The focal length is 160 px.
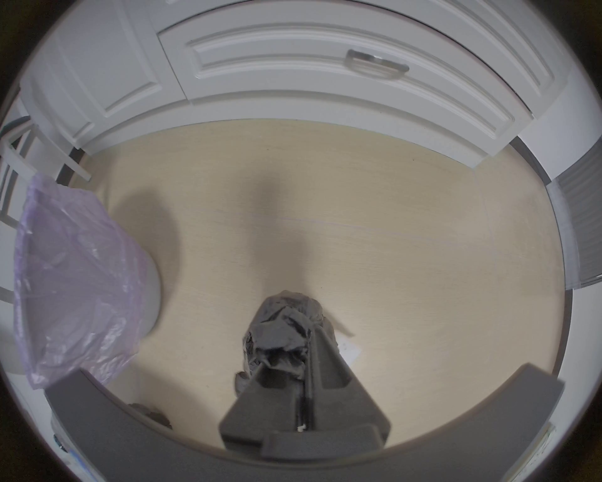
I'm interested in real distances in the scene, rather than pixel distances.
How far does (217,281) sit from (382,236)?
284 millimetres

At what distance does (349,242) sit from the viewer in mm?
258

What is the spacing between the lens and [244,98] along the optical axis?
0.275 meters

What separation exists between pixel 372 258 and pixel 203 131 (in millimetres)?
485

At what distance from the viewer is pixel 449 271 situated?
0.803ft

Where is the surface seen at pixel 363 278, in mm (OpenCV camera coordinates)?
(99, 58, 243)

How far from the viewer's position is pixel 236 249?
0.254 m

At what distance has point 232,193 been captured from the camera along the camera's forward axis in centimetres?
28.1

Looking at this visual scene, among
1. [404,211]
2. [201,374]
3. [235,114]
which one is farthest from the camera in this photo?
[235,114]

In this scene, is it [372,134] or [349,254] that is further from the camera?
[372,134]

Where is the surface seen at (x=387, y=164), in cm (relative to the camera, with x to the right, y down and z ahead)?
(18.7, -16.4, 30.4)

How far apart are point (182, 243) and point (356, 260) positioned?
0.306 metres

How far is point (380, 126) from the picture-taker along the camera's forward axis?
305 millimetres

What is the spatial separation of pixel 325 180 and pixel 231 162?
19.8 centimetres

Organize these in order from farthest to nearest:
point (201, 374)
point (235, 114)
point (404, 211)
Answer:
1. point (235, 114)
2. point (404, 211)
3. point (201, 374)

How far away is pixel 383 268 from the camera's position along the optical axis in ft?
0.810

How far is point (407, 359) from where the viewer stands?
20.5 cm

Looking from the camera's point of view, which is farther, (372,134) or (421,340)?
(372,134)

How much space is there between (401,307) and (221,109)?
1.842 ft

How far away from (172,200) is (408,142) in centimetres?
56.6

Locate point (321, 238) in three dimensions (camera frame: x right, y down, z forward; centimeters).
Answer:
(3.4, -0.6, 26.0)

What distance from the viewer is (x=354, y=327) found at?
0.223m
